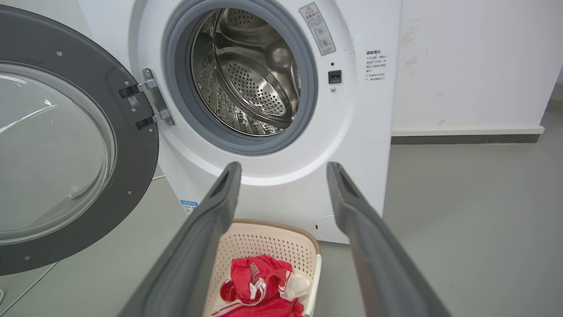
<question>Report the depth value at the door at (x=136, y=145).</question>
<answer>486 mm.</answer>
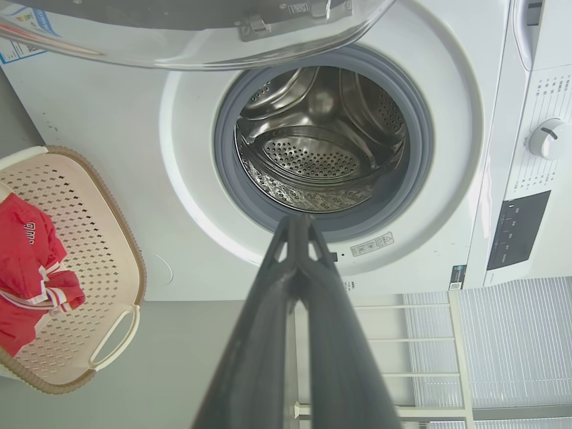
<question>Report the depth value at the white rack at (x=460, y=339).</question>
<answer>1521 mm.</answer>
